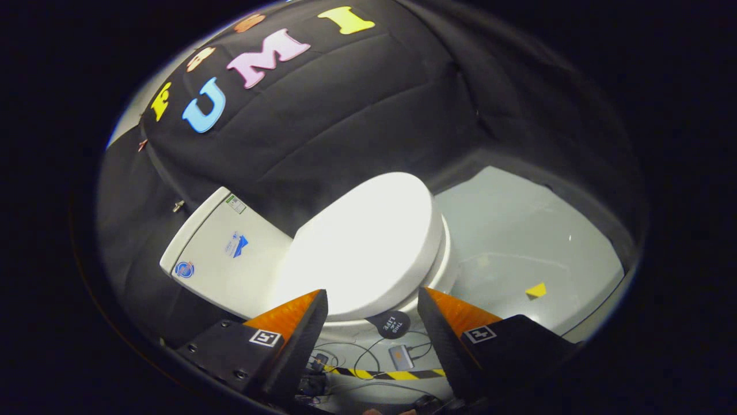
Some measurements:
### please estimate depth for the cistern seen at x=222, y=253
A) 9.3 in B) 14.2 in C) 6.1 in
B) 14.2 in

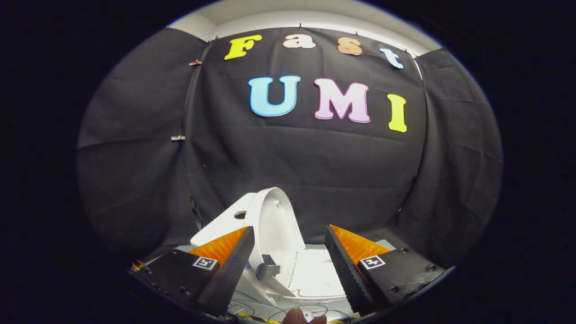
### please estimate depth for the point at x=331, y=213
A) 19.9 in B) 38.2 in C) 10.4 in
B) 38.2 in

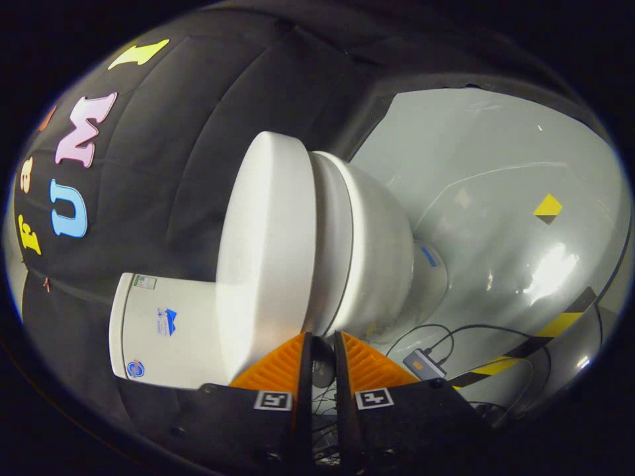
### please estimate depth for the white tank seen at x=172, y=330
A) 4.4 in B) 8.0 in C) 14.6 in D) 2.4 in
C) 14.6 in

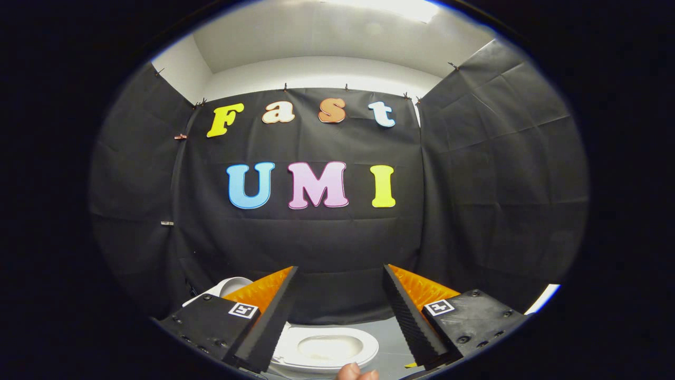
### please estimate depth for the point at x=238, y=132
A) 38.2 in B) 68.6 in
A) 38.2 in

